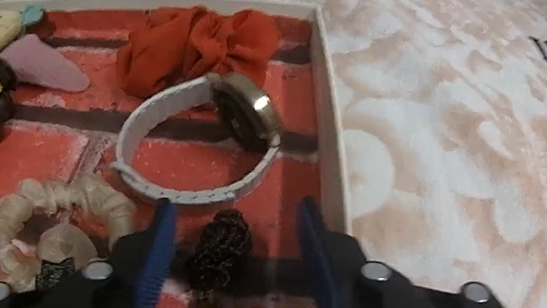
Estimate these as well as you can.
how wide would u say the white-strap watch is
Measure in meters.
0.070 meters, roughly.
Estimate the distance from the camera to the floral bedspread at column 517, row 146. Measure in meters.
Close to 0.168 meters.
